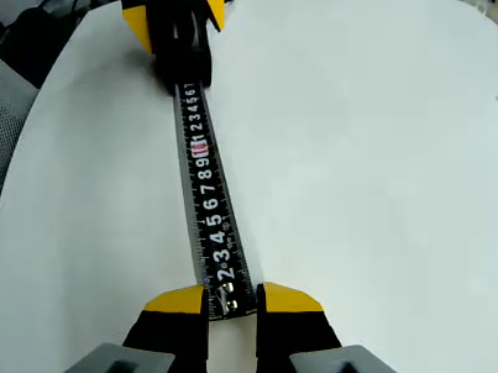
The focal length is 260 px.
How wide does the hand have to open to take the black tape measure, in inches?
1.0 inches

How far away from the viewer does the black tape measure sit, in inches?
4.9 inches

